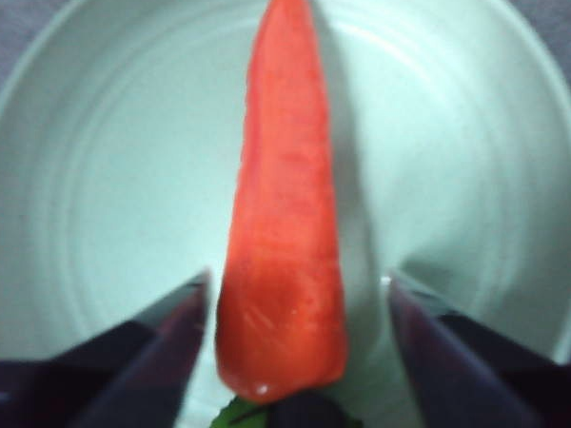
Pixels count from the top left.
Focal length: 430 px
With 4 cm more along my pointing direction, would I still be short of the plate at (462, 168)?
A. No B. Yes
A
In the left-right direction, how far is the carrot at (281, 330) from the fingers?
Left 0.5 cm
How much should the claw move across and up or down to aim at the plate at (462, 168)?
A. right 5.6 cm, down 2.9 cm B. left 5.6 cm, up 2.9 cm C. right 5.6 cm, up 2.9 cm D. left 5.6 cm, down 2.9 cm
C
